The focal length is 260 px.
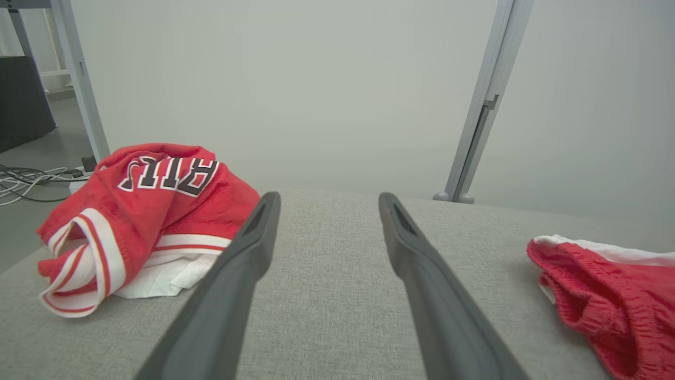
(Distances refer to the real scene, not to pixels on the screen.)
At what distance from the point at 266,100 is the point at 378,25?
305 millimetres

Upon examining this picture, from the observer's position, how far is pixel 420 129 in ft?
2.048

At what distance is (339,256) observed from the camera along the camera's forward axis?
269 mm

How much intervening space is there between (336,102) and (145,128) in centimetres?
53.1

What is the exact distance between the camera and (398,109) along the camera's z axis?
0.609 m

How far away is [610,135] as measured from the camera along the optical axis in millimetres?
587

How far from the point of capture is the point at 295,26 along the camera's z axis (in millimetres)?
551

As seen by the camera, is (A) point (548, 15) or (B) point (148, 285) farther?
(A) point (548, 15)

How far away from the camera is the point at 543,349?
0.620 ft

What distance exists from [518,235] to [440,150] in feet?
1.161

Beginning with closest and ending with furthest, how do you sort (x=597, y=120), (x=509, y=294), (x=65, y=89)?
(x=509, y=294) < (x=597, y=120) < (x=65, y=89)

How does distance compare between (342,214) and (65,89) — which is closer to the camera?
(342,214)

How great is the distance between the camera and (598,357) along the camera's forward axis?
184 mm

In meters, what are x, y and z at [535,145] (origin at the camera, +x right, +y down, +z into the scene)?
(0.482, -0.093, 0.619)

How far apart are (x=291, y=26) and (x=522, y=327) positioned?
2.055 feet

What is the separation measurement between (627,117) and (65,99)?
370.8 centimetres

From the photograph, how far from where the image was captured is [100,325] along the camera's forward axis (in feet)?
0.622

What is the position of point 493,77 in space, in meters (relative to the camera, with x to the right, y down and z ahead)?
(0.348, -0.239, 0.568)

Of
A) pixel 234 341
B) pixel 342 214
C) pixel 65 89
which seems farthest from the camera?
pixel 65 89

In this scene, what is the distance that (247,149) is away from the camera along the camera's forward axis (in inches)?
27.17

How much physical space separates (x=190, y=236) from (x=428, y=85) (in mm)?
556

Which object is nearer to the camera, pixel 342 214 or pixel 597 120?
pixel 342 214

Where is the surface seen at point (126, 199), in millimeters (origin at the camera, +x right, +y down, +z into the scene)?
(-162, 12, 193)
